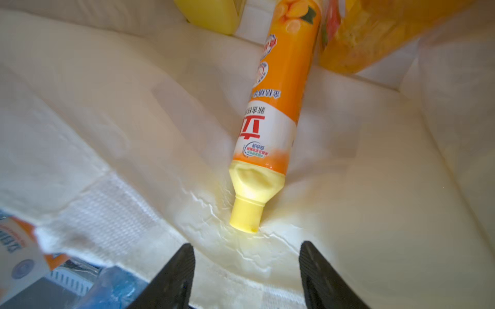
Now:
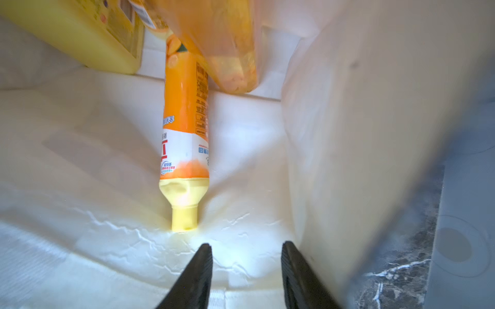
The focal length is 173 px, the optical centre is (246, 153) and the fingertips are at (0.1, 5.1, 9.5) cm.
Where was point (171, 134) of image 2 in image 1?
[270, 111]
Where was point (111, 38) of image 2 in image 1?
out of view
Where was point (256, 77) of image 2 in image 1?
[380, 54]
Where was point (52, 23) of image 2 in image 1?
out of view
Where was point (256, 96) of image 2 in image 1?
[363, 78]
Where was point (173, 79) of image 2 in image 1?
[283, 47]
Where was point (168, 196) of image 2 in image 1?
[241, 183]
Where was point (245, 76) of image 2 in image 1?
[377, 50]
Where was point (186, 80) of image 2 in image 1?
[299, 51]
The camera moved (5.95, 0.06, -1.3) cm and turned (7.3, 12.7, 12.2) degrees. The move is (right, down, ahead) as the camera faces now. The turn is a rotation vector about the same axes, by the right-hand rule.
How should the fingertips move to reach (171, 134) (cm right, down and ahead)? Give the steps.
Same point in image 1: (270, 111)
Lens distortion: small
With the camera's turn undone = (270, 111) rotated by (-7.3, -12.7, -12.2) degrees = (225, 134)
Disparity in x = 225 − 171 = 54 px
Pixels from centre = 225 − 246 = -21 px
Depth = (focal length × move right − pixels from centre × move ahead) ÷ disparity = (173 × 5.95 − (-21) × (-1.3)) ÷ 54 = (1029.35 − 27.3) ÷ 54 = 1002.05 ÷ 54 = 18.6 cm
Right of the camera = (x − centre x) × depth ÷ focal length = (171 − 246) × 18.6 ÷ 173 = -8.1 cm
Down from the camera = (y − centre y) × depth ÷ focal length = (134 − 153) × 18.6 ÷ 173 = -2.0 cm
Offset = (right, down, depth) − fingertips = (-8.1, -2.0, 18.6) − (0.1, 5.1, 9.5) = (-8.2, -7.1, 9.1) cm
Is that point where the fingertips would close? no
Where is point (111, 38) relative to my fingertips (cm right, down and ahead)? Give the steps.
Same point in image 1: out of view, so can't triangulate
Depth ≈ 18.3 cm
Right of the camera ≈ -14.3 cm
Down from the camera ≈ -11.4 cm
Offset = (right, down, depth) − fingertips = (-14.3, -11.4, 18.3) − (0.1, 5.1, 9.5) = (-14.4, -16.5, 8.8) cm
Is that point where the fingertips would close? no
